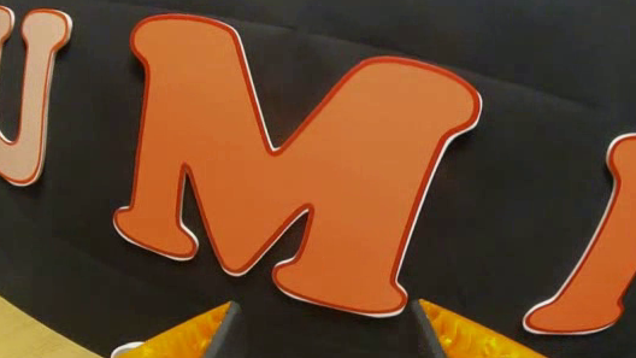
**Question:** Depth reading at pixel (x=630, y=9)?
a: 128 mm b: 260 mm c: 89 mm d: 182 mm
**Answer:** b: 260 mm

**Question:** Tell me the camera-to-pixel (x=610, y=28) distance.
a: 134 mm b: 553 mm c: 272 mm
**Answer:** c: 272 mm

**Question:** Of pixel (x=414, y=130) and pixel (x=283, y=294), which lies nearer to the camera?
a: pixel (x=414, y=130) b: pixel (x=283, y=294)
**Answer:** a: pixel (x=414, y=130)

